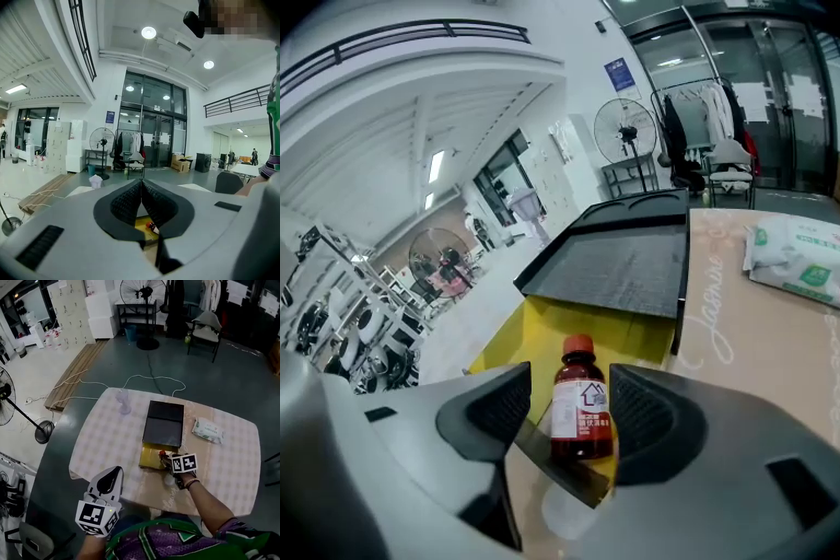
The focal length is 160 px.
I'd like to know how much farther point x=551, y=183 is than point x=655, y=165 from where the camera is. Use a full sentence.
Point x=551, y=183 sits deeper in the scene than point x=655, y=165, by 2.8ft.
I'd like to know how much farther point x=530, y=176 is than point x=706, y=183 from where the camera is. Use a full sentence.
Point x=530, y=176 sits deeper in the scene than point x=706, y=183, by 4.7ft.
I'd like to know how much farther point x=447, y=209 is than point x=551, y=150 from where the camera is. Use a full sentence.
Point x=447, y=209 sits deeper in the scene than point x=551, y=150, by 9.5ft.
